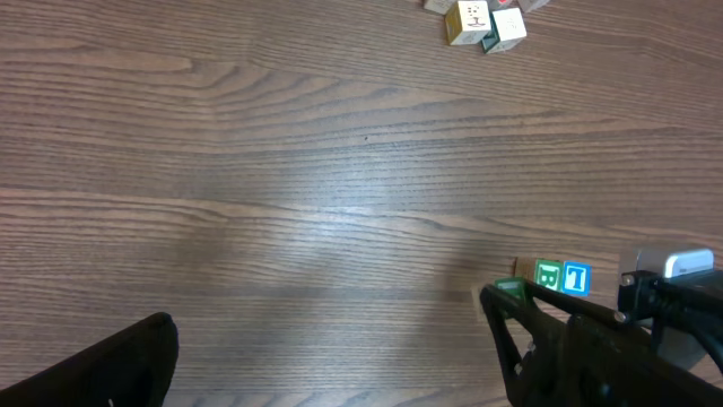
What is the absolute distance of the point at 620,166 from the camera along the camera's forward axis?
404mm

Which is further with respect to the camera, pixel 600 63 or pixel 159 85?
pixel 600 63

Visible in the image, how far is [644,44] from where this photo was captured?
16.65 inches

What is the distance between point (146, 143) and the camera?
30.4 cm

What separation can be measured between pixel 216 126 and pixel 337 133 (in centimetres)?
10.5

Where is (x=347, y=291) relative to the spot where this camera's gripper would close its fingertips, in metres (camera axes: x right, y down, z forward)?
(-0.013, 0.044, 0.236)

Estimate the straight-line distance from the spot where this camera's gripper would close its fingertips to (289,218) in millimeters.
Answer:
239

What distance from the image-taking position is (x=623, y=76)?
1.355 feet

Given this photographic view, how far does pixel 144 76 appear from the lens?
0.307 m

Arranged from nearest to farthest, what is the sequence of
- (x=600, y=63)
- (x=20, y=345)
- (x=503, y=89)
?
(x=20, y=345), (x=503, y=89), (x=600, y=63)

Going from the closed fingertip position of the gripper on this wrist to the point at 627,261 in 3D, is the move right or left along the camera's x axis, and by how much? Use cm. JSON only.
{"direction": "right", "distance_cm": 13.8}

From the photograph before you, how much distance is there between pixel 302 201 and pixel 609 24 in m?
0.402

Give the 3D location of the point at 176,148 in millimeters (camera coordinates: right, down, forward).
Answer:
(-157, -47, 308)

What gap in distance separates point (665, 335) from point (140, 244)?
0.349 m

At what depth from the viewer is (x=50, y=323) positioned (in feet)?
0.919

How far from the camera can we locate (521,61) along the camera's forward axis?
38.6 centimetres

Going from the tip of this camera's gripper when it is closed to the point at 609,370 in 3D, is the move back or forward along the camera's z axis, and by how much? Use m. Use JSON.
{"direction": "back", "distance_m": 0.024}

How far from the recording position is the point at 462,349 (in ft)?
1.148

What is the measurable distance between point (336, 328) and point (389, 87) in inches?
9.03

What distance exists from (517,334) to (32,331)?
0.415 m

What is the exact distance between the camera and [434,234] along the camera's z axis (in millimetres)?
352

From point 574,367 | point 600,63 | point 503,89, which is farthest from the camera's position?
point 600,63

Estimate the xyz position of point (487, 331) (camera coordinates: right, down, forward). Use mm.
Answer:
(121, 124, 357)

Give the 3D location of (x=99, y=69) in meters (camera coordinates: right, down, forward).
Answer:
(-0.217, -0.112, 0.300)

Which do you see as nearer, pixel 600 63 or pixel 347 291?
pixel 347 291

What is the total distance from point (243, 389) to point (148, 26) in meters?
0.318

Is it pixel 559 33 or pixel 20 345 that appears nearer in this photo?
pixel 20 345
